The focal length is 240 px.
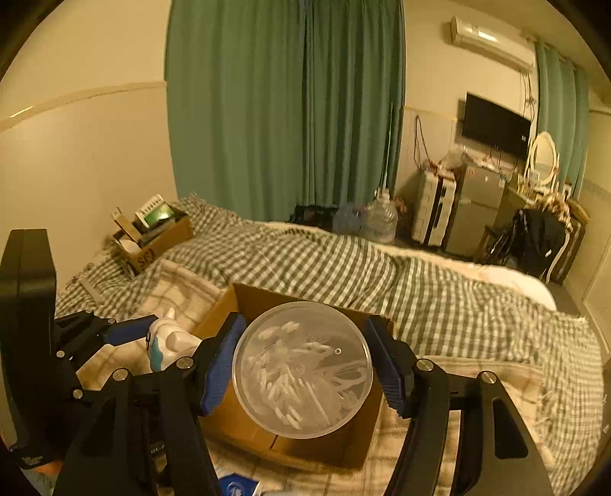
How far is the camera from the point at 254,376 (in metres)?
0.096

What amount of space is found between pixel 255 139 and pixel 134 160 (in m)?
0.922

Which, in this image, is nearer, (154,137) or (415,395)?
(415,395)

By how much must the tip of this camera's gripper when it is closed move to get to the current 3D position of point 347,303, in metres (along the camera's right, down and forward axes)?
(0.079, 0.053, 0.305)

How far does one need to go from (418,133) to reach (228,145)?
1659mm

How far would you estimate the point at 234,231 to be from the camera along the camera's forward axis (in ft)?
1.791

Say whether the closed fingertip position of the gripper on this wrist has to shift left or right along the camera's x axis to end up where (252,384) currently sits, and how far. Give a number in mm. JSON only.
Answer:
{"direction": "left", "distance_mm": 25}

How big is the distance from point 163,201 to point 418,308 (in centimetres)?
67.4

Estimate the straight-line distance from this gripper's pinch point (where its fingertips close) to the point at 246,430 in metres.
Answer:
0.226

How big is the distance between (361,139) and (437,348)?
6.918 feet

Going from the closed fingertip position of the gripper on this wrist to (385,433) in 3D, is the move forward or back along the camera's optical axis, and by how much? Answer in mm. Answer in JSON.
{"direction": "forward", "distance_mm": 99}

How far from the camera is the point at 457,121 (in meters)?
1.531

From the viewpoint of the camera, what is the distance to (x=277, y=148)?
1.681 metres

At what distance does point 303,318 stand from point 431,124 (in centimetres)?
227.6

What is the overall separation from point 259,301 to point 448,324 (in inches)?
11.90

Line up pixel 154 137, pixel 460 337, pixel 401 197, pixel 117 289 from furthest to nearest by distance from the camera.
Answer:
pixel 401 197
pixel 154 137
pixel 117 289
pixel 460 337

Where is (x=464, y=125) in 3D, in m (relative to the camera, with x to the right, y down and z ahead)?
(1.405, -1.154, 1.491)

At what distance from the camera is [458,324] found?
1.041 ft

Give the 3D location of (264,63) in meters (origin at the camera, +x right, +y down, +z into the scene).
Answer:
(-0.273, -1.288, 1.171)

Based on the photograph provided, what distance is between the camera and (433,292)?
399 millimetres

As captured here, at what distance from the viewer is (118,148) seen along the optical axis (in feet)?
1.693

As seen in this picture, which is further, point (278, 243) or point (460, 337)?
point (278, 243)

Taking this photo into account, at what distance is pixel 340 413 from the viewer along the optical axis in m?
0.088

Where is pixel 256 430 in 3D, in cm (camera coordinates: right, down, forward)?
(-6.3, 22.5, 23.8)

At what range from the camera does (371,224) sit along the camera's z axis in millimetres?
1671

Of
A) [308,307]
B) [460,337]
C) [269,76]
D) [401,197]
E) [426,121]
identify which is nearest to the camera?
[308,307]

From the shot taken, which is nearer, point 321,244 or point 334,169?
point 321,244
